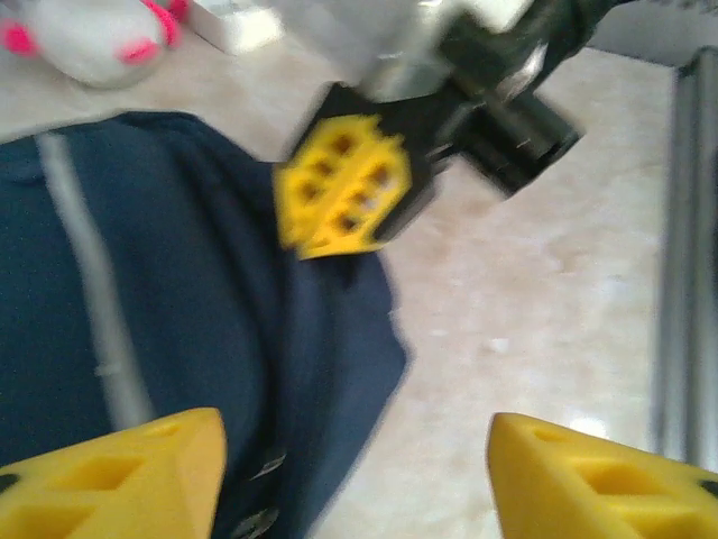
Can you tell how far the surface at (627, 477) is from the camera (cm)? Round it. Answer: I'd estimate 7 centimetres.
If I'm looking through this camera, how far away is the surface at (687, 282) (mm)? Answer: Close to 344 millimetres.
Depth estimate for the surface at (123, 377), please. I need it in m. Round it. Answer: Looks like 0.18 metres.
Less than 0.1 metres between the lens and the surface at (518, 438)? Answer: Yes.
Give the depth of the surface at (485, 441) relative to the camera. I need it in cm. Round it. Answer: I'd say 27 centimetres.
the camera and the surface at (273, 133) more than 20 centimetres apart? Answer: Yes.
